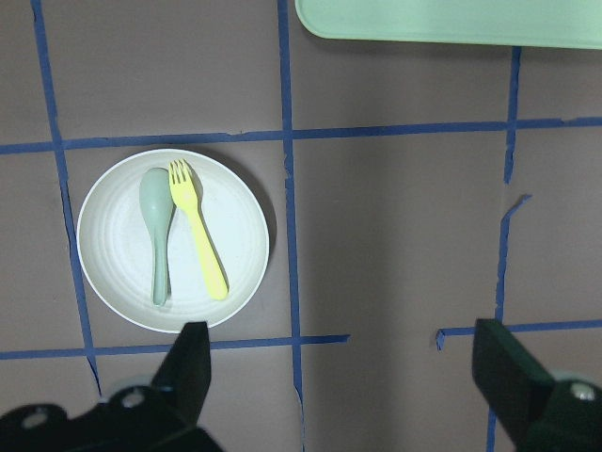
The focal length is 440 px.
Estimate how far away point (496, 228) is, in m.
0.493
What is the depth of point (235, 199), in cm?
47.7
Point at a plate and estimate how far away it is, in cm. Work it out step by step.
Location: (114, 240)
Opposite edges: (79, 257), (265, 223)
Apparent size = sqrt((265 - 79)**2 + (257 - 223)**2) = 189 px
Real size ~ 19.9 cm
Distance = focal length * real size / apparent size = 440 * 19.9 / 189 = 46.3 cm
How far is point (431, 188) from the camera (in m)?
0.481
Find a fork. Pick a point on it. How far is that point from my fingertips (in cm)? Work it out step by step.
Where the fingertips would meet: at (340, 331), depth ~ 15.9 cm
Fork: at (182, 190), depth ~ 45.8 cm
Forward = object depth - fingertip depth = 45.8 - 15.9 = 29.9 cm
Right of the fingertips ~ -14.2 cm
Down from the fingertips ~ -7.4 cm
Total distance = sqrt(forward**2 + right**2 + down**2) = sqrt(29.9**2 + (-14.2)**2 + (-7.4)**2) = 33.9 cm
